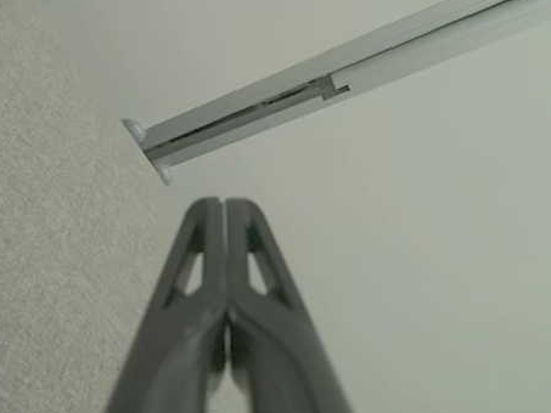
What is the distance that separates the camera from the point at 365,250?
90.1cm

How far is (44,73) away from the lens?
0.35m

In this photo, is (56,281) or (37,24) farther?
(37,24)

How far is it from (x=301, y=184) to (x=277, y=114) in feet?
0.36

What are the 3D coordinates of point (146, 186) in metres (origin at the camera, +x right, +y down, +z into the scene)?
(-0.093, -0.015, 0.425)

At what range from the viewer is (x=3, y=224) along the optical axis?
0.25 m

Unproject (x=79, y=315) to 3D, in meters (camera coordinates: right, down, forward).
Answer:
(-0.093, 0.052, 0.280)

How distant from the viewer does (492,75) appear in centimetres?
75.0

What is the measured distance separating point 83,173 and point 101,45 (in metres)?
0.40

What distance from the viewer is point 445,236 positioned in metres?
0.89

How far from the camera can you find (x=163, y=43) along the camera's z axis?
2.268 ft

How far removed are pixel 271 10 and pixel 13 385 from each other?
21.75 inches

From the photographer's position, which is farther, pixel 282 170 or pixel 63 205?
pixel 282 170

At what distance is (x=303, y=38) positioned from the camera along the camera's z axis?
0.70 metres

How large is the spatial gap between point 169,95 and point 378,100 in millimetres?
264

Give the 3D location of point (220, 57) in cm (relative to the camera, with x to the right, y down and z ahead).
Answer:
(-6.6, -18.1, 70.8)

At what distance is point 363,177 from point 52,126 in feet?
1.82

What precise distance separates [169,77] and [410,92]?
30.3 cm

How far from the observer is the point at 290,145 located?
78.7 cm

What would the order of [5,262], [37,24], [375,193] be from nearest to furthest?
[5,262]
[37,24]
[375,193]

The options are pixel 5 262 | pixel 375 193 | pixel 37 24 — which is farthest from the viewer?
pixel 375 193

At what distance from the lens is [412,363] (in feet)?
3.46

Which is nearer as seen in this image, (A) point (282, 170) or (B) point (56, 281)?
(B) point (56, 281)
